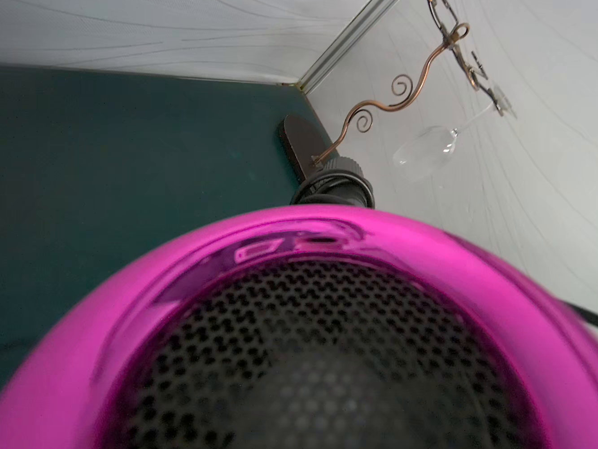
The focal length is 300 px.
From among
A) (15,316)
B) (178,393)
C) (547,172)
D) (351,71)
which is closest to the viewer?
(178,393)

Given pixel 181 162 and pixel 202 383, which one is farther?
pixel 181 162

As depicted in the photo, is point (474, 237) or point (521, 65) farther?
point (474, 237)

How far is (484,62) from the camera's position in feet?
1.866

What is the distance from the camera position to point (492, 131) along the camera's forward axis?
0.592m

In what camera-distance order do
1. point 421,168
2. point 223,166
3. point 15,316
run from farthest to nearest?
point 421,168 > point 223,166 > point 15,316

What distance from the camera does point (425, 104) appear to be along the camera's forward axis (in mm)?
652

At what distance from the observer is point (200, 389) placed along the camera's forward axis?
0.206 ft

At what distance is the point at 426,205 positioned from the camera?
0.712 metres

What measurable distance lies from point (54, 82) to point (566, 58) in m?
0.778

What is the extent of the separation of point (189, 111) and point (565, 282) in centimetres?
77.6

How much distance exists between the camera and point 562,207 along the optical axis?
1.836 ft

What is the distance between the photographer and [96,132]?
36.1 cm

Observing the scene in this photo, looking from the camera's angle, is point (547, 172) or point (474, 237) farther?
point (474, 237)

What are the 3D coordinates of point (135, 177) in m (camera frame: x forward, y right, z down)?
(0.371, -0.193, -0.053)

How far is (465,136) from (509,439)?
0.688 meters

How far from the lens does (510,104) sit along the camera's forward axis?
0.562 metres

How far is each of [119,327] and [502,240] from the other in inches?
29.51

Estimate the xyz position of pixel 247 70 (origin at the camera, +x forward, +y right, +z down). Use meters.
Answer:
(0.576, -0.096, -0.277)

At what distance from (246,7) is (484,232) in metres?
0.626

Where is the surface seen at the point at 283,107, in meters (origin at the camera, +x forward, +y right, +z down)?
(0.647, -0.032, -0.238)

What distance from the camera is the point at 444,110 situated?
633mm

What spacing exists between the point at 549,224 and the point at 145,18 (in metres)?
0.762
